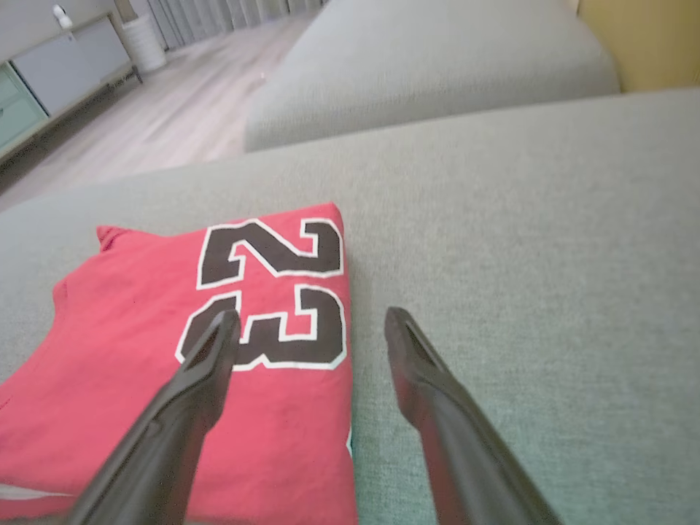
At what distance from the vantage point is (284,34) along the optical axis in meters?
2.716

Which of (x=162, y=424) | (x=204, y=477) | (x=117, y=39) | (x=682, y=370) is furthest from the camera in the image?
(x=117, y=39)

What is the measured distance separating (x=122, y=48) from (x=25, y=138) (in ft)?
3.745

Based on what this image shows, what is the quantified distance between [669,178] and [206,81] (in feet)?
8.327

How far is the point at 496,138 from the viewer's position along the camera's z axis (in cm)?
30.6

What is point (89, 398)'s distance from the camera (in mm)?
157

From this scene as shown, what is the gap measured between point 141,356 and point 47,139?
9.494 ft

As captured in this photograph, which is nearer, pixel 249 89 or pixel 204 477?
pixel 204 477

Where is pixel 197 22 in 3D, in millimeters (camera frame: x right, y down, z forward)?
(-1446, -2283, 3375)

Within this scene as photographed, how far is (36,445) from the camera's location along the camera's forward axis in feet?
0.472

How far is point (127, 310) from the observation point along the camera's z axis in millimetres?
187

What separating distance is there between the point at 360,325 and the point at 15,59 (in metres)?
2.601

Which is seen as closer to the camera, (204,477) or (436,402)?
(436,402)

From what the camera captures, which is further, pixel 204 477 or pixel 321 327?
pixel 321 327

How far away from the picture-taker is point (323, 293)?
0.548 ft

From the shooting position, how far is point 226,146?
56.16 inches

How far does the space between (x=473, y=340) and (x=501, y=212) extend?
97 millimetres

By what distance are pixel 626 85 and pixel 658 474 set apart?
56.5cm

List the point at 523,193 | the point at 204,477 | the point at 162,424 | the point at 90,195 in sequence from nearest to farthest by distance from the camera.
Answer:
the point at 162,424, the point at 204,477, the point at 523,193, the point at 90,195

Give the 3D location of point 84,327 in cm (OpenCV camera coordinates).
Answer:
(-15.7, 3.8, 19.2)

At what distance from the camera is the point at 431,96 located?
1.716 feet

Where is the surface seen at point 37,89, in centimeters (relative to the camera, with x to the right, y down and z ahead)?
(-174.4, -98.3, 183.9)

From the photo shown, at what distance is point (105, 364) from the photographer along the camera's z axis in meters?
0.165
